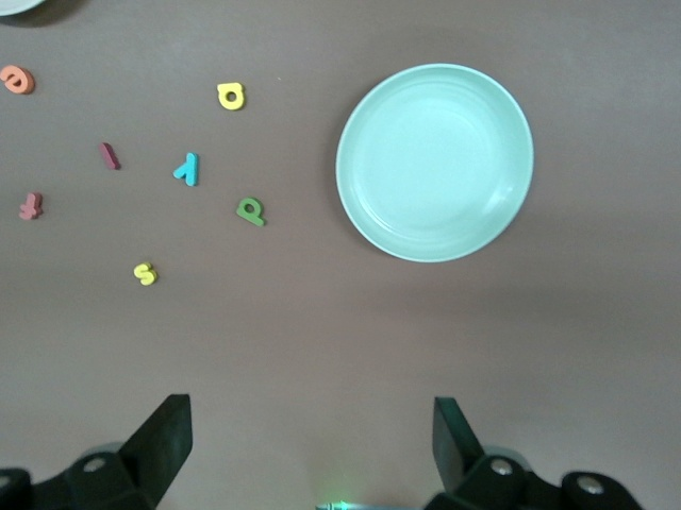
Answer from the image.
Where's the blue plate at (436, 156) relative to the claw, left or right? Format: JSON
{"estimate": "right"}

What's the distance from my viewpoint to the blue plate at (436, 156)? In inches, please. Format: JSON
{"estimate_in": 17.1}

